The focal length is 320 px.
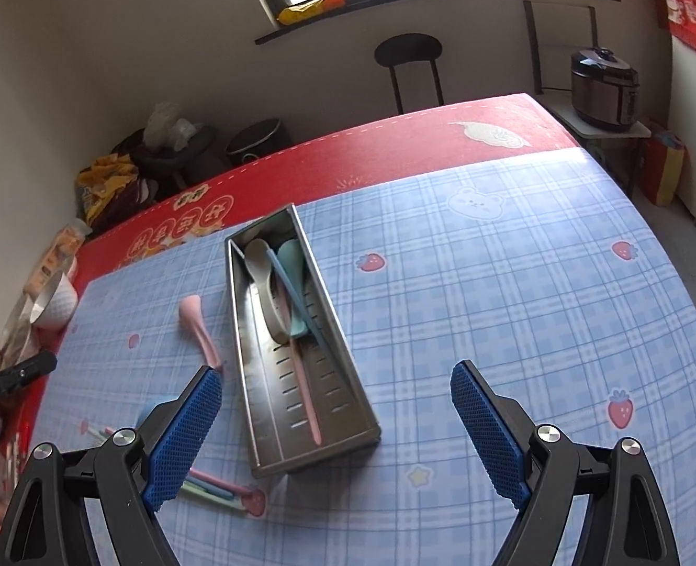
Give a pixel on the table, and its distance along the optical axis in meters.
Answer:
[495,279], 0.268 meters

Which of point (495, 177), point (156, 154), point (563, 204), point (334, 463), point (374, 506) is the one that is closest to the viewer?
point (374, 506)

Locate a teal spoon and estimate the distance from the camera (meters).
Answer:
(294, 265), 0.343 meters

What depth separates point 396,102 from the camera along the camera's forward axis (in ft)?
3.472

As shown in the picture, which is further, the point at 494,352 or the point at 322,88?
the point at 322,88

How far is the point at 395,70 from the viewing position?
1001 millimetres

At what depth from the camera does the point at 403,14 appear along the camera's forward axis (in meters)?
0.845

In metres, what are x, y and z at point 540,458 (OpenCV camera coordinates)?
(0.050, 0.045, 0.063)

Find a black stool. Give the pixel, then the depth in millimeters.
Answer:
(409,51), 894 millimeters

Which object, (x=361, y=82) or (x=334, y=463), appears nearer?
(x=334, y=463)

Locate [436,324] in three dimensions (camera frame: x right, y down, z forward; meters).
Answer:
(0.074, 0.035, 0.262)

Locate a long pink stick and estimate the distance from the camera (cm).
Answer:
(304, 388), 26.3 cm

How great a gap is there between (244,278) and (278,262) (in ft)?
0.166

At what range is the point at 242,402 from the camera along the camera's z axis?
22.8 centimetres

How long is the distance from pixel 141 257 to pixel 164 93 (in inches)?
38.87

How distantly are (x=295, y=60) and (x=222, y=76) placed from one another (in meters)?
0.302

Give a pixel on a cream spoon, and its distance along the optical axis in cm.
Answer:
(263, 273), 35.3 cm

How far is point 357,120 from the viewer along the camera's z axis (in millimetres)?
1182

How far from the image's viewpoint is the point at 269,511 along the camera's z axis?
0.667 ft

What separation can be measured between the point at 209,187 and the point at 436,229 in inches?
18.97

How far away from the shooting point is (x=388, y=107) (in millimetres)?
1137

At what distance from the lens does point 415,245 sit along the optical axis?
32.4cm
